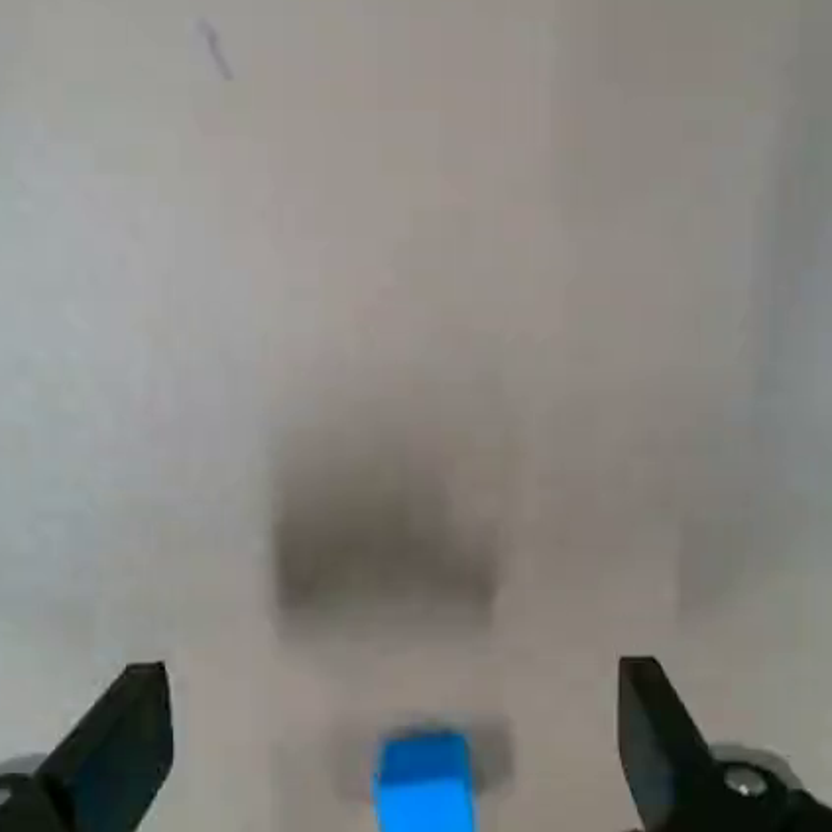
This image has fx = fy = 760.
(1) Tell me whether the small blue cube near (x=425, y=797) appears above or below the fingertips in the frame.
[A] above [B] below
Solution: [B] below
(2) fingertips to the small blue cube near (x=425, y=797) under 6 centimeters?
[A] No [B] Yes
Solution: [B] Yes
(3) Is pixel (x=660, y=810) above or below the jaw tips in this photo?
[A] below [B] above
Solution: [A] below
